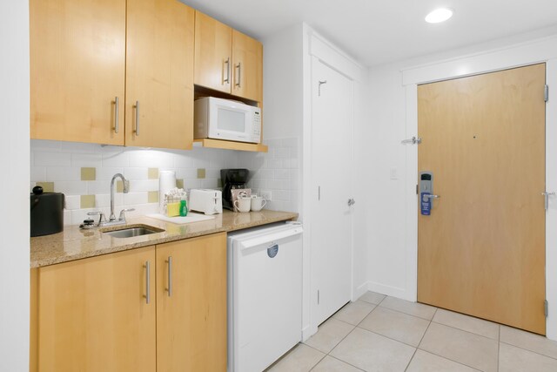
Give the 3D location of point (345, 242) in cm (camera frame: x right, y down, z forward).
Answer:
(61, 52, 269)

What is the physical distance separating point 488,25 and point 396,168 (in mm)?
1308

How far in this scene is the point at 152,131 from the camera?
1685 mm

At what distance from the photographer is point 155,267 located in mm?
1356

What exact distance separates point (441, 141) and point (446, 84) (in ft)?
1.64

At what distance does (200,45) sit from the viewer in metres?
1.90

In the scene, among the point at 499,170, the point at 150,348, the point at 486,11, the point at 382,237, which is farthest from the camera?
the point at 382,237

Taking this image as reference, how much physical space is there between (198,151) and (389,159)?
1.85 meters

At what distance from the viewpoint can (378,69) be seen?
299 centimetres

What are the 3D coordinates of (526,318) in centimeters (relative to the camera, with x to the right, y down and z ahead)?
(196, 104, 230)

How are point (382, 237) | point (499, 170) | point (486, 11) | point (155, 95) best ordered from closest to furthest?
point (155, 95)
point (486, 11)
point (499, 170)
point (382, 237)

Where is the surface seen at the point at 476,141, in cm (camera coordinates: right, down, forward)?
(168, -38, 247)

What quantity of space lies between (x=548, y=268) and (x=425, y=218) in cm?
91

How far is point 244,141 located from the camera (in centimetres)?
218

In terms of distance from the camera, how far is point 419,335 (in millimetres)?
2221

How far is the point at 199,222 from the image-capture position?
5.92 ft

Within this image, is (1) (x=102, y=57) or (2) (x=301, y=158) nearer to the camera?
(1) (x=102, y=57)

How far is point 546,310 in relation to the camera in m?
2.21

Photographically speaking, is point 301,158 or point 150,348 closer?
point 150,348

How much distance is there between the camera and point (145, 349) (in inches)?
52.3

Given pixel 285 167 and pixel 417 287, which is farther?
pixel 417 287

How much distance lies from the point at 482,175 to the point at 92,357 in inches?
113

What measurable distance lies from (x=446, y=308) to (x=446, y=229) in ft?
2.37
